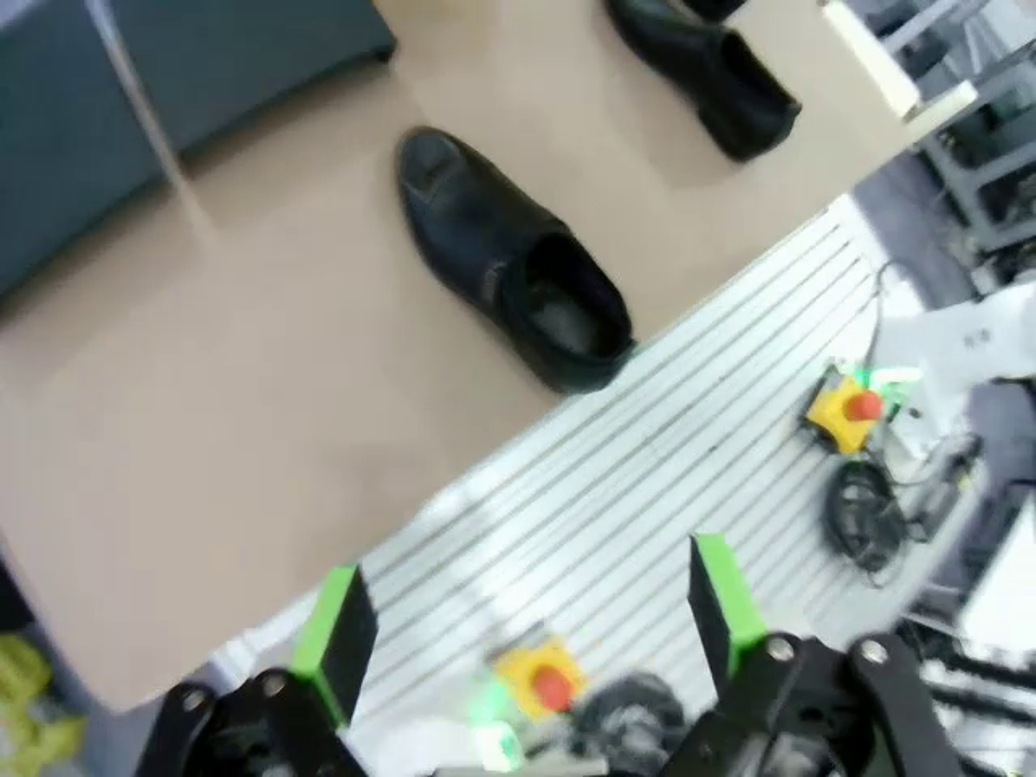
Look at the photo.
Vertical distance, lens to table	472 mm
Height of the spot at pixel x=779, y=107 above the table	91 mm
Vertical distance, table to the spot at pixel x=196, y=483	0 mm
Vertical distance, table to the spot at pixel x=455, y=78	0 mm
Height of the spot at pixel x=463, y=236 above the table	48 mm
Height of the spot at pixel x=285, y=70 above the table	66 mm
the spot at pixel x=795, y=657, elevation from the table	388 mm
